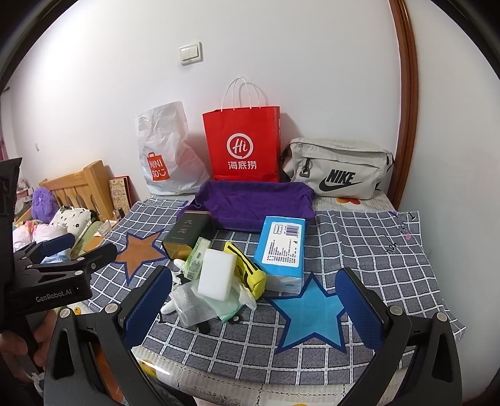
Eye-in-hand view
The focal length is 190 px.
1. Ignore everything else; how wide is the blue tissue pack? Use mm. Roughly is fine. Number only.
88
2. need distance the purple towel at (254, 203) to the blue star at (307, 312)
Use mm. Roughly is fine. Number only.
367
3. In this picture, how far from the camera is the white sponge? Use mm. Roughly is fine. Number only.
294
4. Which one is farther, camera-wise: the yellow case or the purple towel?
purple towel
